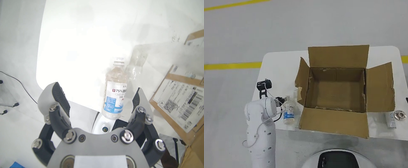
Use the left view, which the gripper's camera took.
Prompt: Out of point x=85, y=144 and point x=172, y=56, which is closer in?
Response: point x=85, y=144

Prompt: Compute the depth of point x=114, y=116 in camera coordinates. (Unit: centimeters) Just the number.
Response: 22.0

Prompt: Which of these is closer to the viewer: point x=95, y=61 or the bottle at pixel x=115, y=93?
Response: bottle at pixel x=115, y=93

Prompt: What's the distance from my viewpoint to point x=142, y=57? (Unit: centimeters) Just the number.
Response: 22.4

